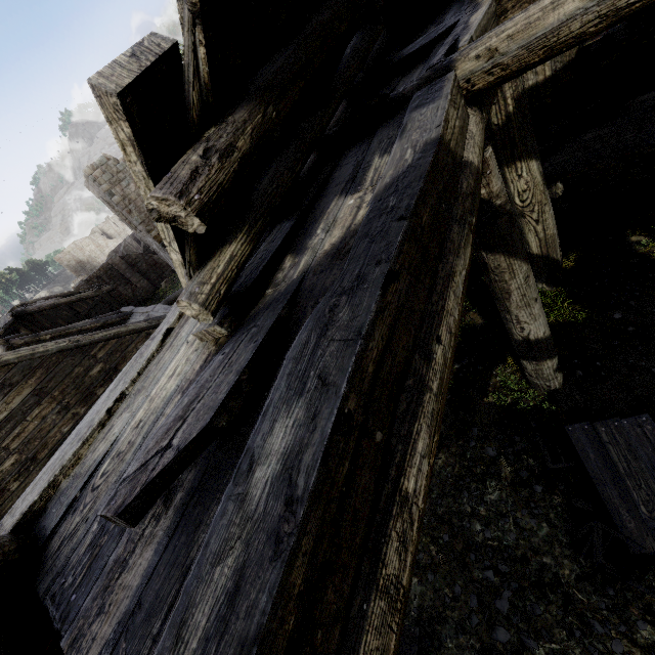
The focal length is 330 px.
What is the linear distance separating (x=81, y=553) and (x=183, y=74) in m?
2.41

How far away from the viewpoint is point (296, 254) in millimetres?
2598

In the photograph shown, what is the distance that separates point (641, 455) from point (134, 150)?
7.03 metres

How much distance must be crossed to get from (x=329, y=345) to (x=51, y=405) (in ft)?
36.8

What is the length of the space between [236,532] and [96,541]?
1250mm

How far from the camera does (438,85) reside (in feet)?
8.95

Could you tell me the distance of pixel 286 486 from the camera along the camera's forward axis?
3.64 feet

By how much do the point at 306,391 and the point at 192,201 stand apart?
886 mm

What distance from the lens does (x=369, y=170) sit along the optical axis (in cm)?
274

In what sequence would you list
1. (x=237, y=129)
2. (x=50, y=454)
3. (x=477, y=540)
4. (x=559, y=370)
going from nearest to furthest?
(x=237, y=129), (x=559, y=370), (x=477, y=540), (x=50, y=454)

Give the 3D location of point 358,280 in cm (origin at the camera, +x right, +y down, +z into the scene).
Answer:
(15, -23, 159)

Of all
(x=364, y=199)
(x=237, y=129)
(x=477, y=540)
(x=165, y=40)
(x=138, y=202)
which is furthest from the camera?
(x=138, y=202)

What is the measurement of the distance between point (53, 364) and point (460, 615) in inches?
447

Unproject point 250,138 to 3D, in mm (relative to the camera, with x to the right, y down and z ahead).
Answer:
(-365, -893, 1549)

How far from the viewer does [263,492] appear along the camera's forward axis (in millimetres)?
1145

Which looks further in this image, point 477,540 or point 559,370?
point 477,540

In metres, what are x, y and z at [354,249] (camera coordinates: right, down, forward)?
(0.15, -0.44, 1.82)

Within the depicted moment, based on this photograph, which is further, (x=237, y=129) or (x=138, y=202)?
(x=138, y=202)

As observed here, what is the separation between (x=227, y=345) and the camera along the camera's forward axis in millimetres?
2033

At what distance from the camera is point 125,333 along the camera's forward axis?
10266 millimetres

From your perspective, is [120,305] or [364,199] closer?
[364,199]

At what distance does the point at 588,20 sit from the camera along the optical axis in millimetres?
2346

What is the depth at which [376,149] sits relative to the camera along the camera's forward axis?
9.60 ft
